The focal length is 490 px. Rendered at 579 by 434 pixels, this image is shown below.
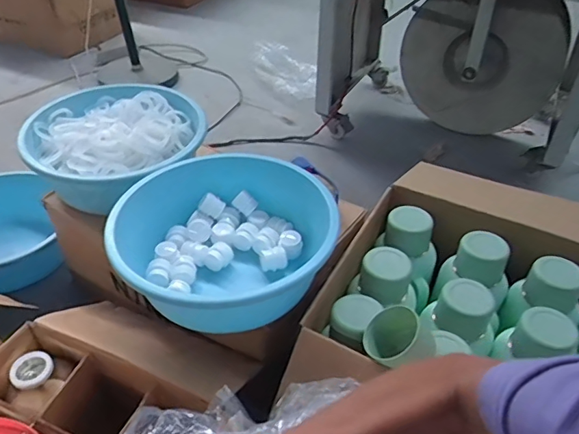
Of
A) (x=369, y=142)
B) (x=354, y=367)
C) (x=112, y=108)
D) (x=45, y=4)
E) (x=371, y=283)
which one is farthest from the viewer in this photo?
(x=45, y=4)

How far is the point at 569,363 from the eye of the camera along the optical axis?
1.027 ft

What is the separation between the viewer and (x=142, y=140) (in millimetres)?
986

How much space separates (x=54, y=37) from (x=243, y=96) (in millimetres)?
926

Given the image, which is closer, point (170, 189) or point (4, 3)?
point (170, 189)

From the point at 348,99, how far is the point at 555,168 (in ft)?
2.738

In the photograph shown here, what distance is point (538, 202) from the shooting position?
979 millimetres

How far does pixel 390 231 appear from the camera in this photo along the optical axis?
94.2cm

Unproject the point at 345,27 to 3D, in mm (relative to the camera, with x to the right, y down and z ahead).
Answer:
(159, -534, 1387)

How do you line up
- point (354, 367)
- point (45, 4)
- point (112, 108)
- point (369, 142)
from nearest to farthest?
1. point (354, 367)
2. point (112, 108)
3. point (369, 142)
4. point (45, 4)

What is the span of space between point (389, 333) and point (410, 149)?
1.078m

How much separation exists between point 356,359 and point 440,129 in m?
1.210

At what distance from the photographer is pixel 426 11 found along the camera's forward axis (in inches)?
56.56

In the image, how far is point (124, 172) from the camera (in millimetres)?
927

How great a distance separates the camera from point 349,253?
0.892m

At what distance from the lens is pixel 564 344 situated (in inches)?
28.68

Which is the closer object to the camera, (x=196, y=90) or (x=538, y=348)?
(x=538, y=348)

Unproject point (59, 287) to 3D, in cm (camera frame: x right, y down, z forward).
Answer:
(-52.5, 16.1, 112.4)

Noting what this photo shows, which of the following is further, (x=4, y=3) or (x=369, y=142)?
(x=4, y=3)

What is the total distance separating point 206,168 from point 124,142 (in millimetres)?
181

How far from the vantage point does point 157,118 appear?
104.0 cm

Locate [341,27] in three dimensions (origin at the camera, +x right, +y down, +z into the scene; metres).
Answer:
(0.148, -0.537, 1.389)

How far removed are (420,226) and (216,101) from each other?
132.0 cm
